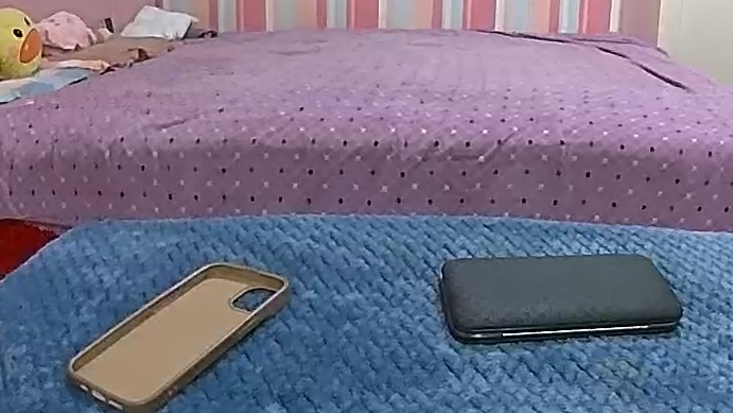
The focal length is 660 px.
- Pulling the black phone toward the side edge of the photo it's farthest from: right or left?
- left
- If this photo were flipped top-to-bottom, on which side would the tan phone case near 147,357 appear, left or right?
- left
